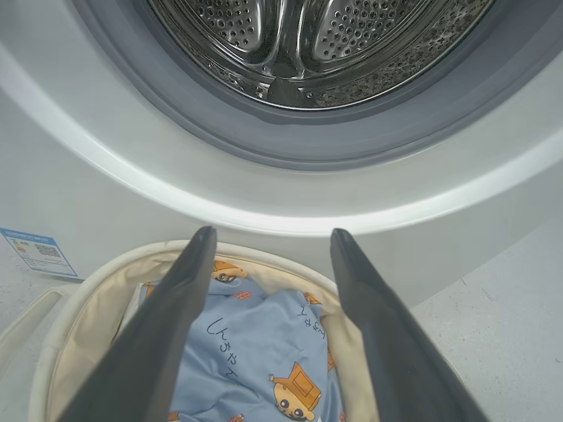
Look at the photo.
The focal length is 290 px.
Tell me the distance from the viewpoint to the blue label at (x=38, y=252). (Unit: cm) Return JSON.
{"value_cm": 39.0}
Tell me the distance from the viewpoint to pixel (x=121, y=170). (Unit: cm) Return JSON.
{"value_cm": 26.5}
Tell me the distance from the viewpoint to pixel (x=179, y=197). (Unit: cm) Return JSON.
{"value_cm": 29.8}
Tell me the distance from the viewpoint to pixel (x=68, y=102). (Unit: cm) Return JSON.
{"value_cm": 22.1}
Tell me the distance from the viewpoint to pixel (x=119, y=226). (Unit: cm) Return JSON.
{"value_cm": 32.5}
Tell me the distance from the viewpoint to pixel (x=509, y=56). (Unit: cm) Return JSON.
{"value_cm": 19.6}
